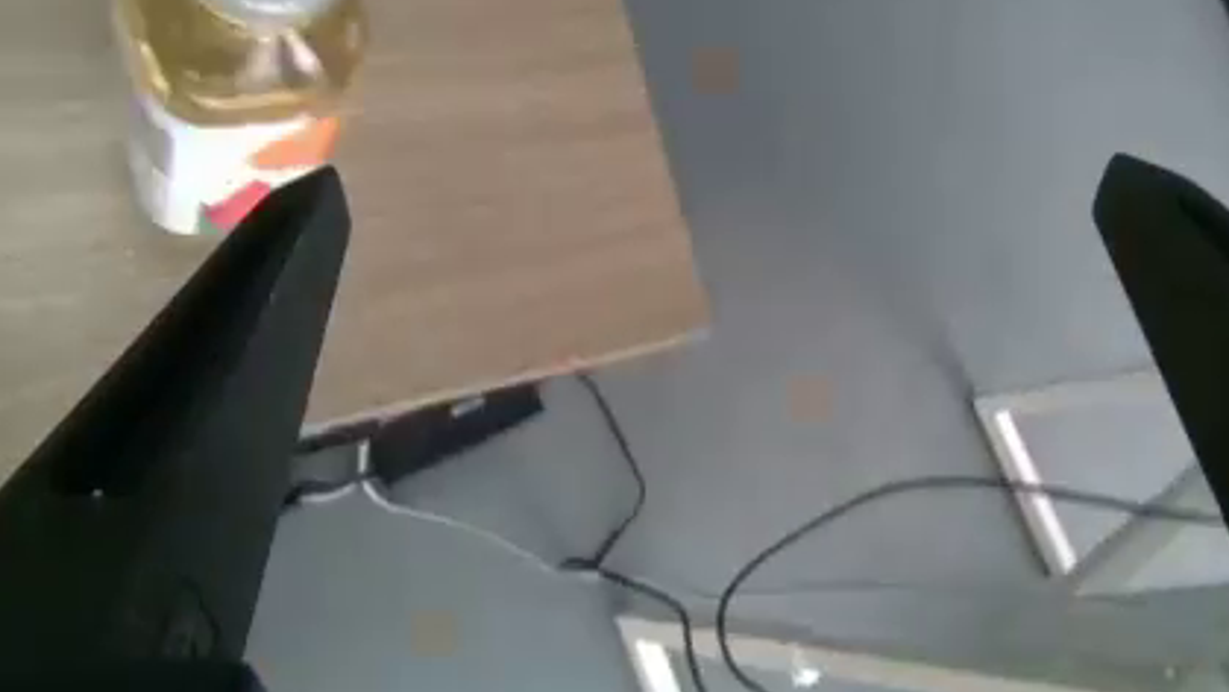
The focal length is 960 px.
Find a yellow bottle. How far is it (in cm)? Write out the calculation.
Position in the image: (236, 42)
Edge pixels: (123, 44), (363, 26)
Size in pixels = sqrt((363 - 123)**2 + (44 - 26)**2) = 241 px
Real size ~ 6.1 cm
Depth = focal length * real size / size in pixels = 960 * 6.1 / 241 = 24.3 cm
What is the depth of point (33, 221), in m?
0.343
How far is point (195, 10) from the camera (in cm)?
23.2
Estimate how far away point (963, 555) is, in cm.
147.4
